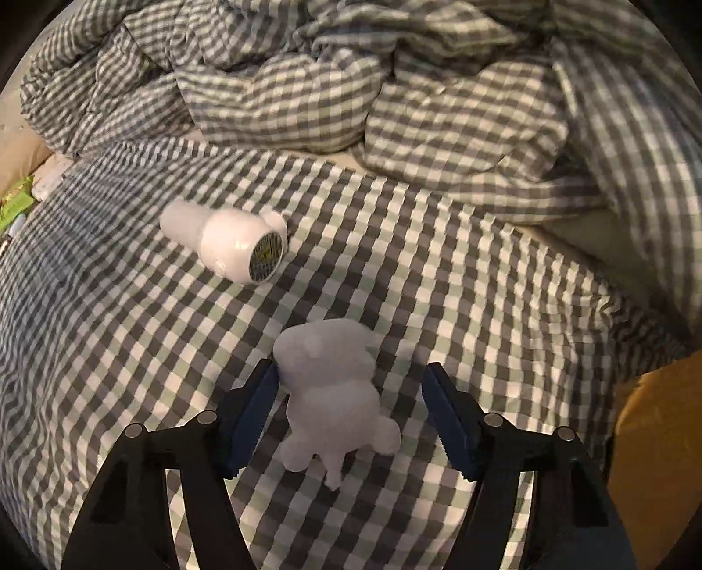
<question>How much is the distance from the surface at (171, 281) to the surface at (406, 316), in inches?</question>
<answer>6.3 in</answer>
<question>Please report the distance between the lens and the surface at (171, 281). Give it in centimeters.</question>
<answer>16.0 cm</answer>
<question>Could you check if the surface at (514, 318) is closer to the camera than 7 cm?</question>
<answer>nope</answer>
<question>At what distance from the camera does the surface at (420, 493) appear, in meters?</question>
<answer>0.105 m</answer>
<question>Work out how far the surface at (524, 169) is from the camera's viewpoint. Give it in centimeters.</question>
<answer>17.0 cm</answer>
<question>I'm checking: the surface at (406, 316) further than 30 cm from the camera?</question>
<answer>nope</answer>
